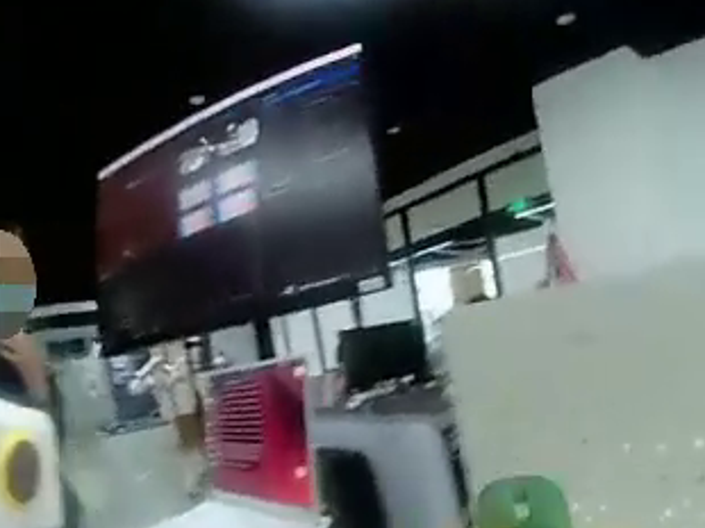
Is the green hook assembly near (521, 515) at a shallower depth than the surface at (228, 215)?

Yep.

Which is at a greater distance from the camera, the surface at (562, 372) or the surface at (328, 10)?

The surface at (328, 10).

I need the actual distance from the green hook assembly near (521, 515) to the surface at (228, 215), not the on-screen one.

0.66 meters.

